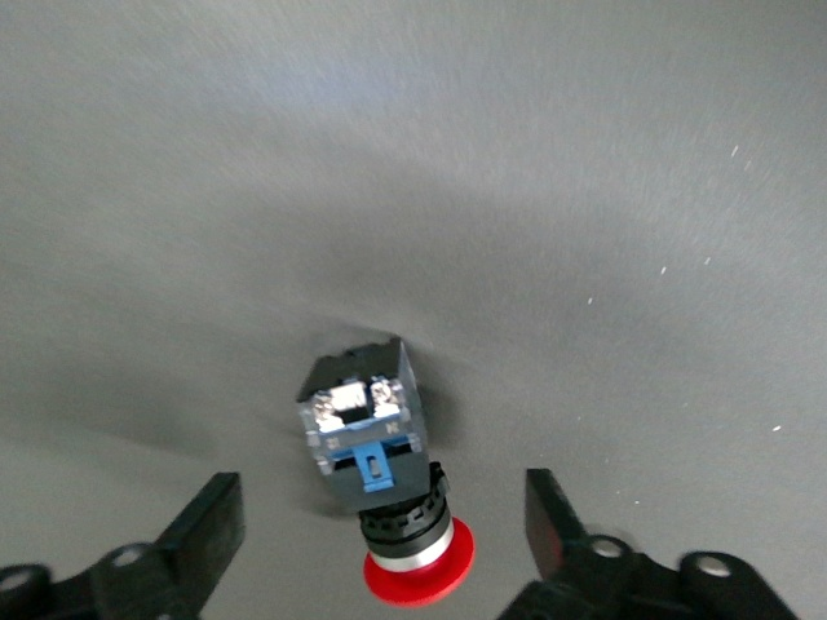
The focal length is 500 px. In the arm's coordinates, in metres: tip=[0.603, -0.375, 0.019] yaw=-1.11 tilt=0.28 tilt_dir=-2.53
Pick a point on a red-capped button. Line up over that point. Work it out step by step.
Red-capped button: at (389, 485)
Spot straight below the gripper: (386, 504)
Error right in the picture: about 0.002 m
Error up in the picture: about 0.019 m
Picture right, in the arm's axes = (cos(yaw), sin(yaw)) = (cos(-1.11), sin(-1.11)) = (0.445, -0.896)
Picture up, in the arm's axes = (-sin(yaw), cos(yaw)) = (0.896, 0.445)
Move = error right * picture right + error up * picture up = 0.002 * (0.445, -0.896) + 0.019 * (0.896, 0.445) = (0.018, 0.007) m
New position = tip + move = (0.603, -0.375) + (0.018, 0.007) = (0.621, -0.368) m
Distance to move = sqrt(0.018^2 + 0.007^2) = 0.019 m
Lined up before the move (within 0.02 m)? 0.019 < 0.02, so yes
